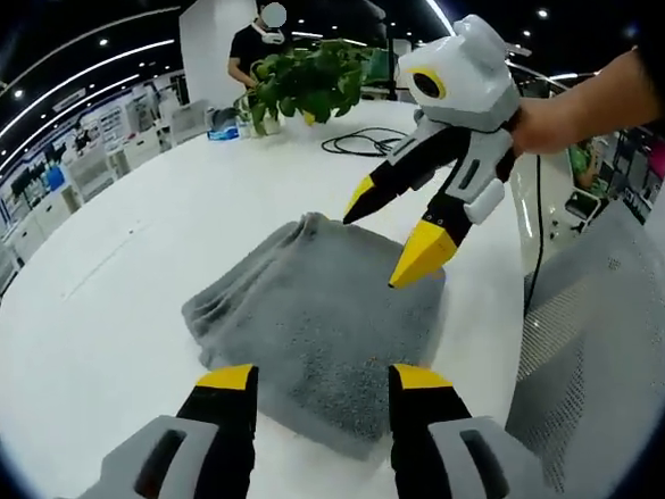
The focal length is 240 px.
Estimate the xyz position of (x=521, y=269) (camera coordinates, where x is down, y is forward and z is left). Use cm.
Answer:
(2.4, 24.6, -24.9)

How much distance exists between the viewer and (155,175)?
571 millimetres

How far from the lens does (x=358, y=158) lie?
50.9 cm

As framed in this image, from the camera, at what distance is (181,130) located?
198.6cm

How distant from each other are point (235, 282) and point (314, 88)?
532 mm

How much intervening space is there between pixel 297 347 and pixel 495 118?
0.678ft

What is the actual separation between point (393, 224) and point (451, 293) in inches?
5.05

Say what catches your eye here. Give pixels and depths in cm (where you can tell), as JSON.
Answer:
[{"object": "round white table", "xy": [102, 290]}, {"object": "green potted plant", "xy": [307, 85], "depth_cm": 50.9}, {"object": "black cable", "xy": [363, 141]}, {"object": "grey terry-cloth towel", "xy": [318, 327], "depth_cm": 16.9}]

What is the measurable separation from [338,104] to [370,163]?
19.7 cm

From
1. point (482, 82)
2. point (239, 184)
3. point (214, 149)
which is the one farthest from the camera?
point (214, 149)

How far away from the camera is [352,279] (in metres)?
0.20

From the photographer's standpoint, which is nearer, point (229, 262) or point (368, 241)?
point (368, 241)

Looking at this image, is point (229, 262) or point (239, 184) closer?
point (229, 262)

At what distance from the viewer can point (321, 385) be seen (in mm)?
137

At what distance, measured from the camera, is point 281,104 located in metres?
0.52

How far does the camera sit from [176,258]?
281mm

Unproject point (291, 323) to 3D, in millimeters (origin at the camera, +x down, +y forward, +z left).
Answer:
(54, 171, 30)

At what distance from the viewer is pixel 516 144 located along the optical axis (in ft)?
0.41
